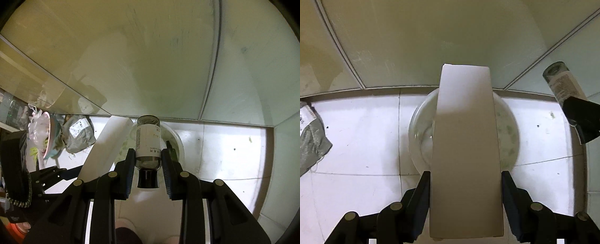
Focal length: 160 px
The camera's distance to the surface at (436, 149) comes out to 11.5 cm.
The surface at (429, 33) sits 20.9 cm from the camera.
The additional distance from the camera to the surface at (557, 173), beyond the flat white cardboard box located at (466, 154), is 30.0 cm.
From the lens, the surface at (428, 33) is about 20.8 cm away.
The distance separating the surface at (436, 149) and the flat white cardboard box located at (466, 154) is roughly 2.2 cm.
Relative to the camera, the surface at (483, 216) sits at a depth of 9.1 cm.
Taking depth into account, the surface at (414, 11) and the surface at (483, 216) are 22.0 cm apart.
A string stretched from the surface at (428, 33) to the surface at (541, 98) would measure 40.9 cm.
